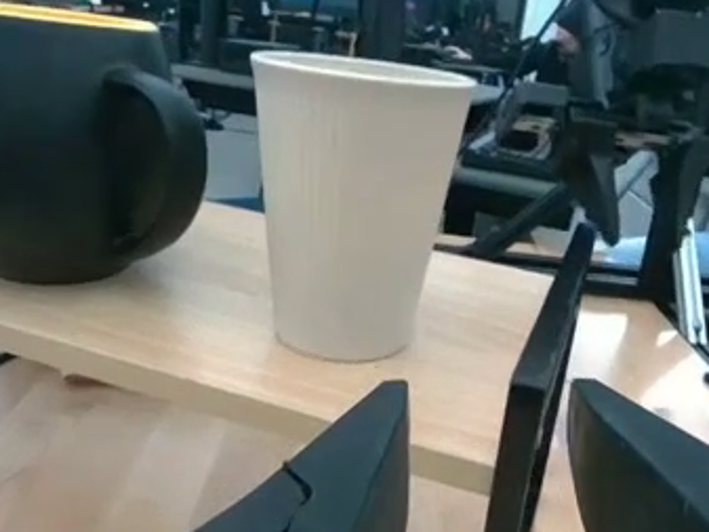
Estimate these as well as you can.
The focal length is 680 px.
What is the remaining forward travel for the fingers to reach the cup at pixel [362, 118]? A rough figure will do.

Approx. 13 cm.

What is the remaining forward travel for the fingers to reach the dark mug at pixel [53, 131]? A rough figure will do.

Approx. 15 cm.

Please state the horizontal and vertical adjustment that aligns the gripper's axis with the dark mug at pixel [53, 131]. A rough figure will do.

You'd move 15 cm to the left and 3 cm up.

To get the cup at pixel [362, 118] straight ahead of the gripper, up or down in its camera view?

Up, in the camera frame.

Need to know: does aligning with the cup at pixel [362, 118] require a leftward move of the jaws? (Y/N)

Y

